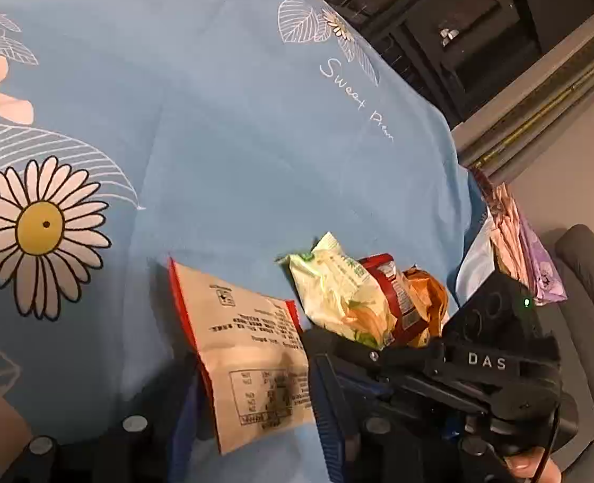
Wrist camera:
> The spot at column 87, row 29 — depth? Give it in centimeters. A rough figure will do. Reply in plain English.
From the lens, the spot at column 87, row 29 is about 20 centimeters away.
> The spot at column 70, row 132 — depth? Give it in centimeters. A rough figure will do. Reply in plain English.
From the lens, the spot at column 70, row 132 is about 13 centimeters away.
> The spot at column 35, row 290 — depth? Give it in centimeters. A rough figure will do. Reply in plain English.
From the lens, the spot at column 35, row 290 is about 8 centimeters away.
